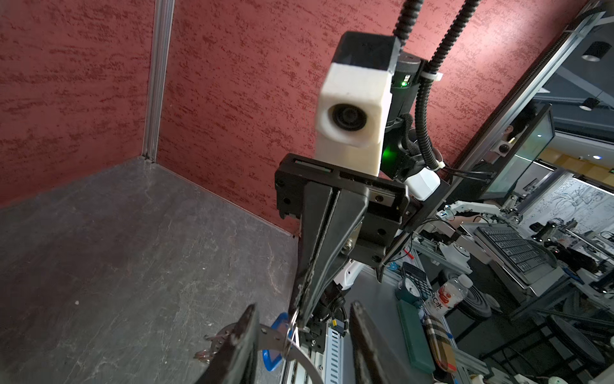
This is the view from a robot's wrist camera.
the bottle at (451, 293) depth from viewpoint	0.74 metres
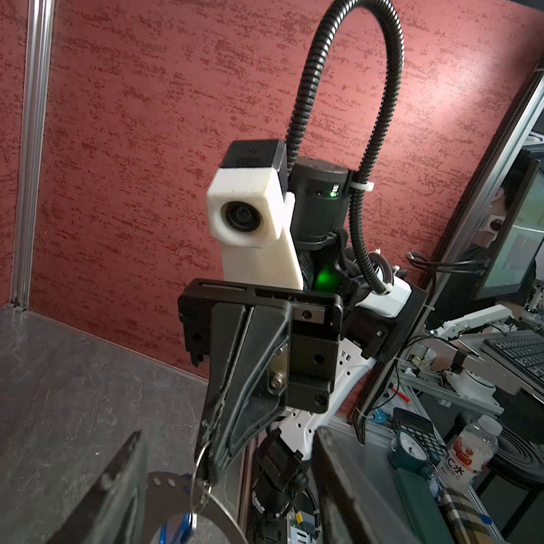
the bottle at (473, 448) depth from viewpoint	0.69 metres
